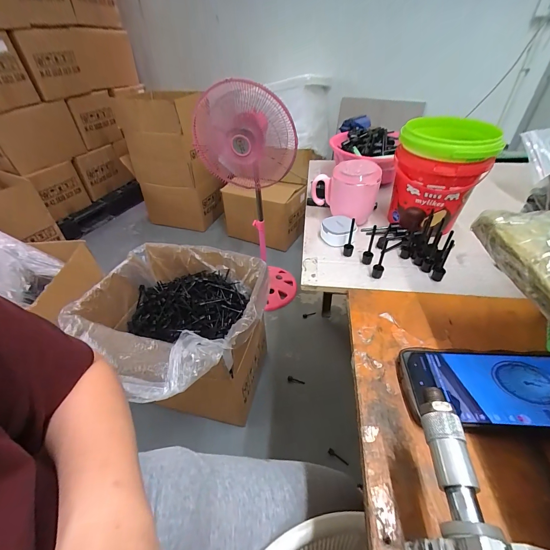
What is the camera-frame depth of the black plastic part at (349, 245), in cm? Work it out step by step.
Opposite edges: (354, 218), (344, 256)
True size across the line of sight ≈ 5.9 cm
Size in pixels = √((354 - 344)² + (256 - 218)²) = 39 px
Focal length ≈ 290 px
Distance = focal length · true size / size in pixels = 290 · 5.9 / 39 = 43.9 cm
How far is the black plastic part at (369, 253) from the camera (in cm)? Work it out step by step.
Opposite edges: (376, 226), (363, 263)
True size across the line of sight ≈ 5.8 cm
Size in pixels = √((376 - 363)² + (263 - 226)²) = 39 px
Distance = focal length · true size / size in pixels = 290 · 5.8 / 39 = 43.1 cm
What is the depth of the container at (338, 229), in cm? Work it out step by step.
Opposite edges: (319, 230), (356, 230)
True size across the line of sight ≈ 6.1 cm
Size in pixels = 356 - 319 = 37 px
Distance = focal length · true size / size in pixels = 290 · 6.1 / 37 = 47.8 cm
